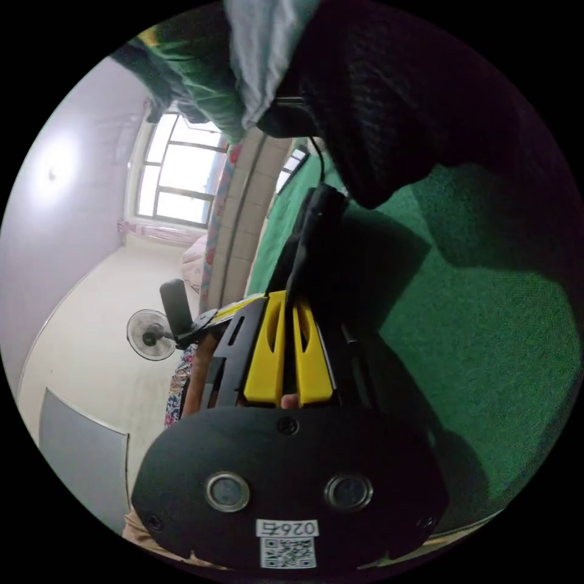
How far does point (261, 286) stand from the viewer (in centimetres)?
53.2

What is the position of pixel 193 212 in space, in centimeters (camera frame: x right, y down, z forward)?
(-203.7, -169.6, 290.0)

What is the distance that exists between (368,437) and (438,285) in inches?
4.05

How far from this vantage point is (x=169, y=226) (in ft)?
9.113

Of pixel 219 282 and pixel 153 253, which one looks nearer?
pixel 219 282

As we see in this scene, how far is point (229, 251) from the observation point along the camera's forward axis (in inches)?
51.41

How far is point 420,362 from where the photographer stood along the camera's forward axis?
3.65 inches

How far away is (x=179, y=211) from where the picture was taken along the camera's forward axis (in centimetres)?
278.8

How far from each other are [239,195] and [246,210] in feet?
0.397

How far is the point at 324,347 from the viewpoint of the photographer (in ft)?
0.254

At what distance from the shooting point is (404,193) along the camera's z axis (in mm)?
119

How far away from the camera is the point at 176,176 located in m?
2.353

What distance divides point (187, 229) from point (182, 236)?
0.204 meters

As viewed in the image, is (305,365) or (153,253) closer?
(305,365)

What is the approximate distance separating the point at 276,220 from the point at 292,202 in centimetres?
11.6

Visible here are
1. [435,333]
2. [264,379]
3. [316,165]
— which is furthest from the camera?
[316,165]

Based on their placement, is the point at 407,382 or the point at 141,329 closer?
the point at 407,382

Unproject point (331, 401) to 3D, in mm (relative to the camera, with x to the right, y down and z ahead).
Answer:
(15, 42, 60)

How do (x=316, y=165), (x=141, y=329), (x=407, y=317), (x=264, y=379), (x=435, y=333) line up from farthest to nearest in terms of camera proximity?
(x=141, y=329), (x=316, y=165), (x=407, y=317), (x=435, y=333), (x=264, y=379)

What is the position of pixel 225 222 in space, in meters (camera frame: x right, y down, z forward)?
(-0.510, -0.554, 1.174)

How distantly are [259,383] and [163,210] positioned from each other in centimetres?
411.5

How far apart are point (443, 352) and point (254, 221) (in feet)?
4.433

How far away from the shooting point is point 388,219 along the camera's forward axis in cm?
13.4
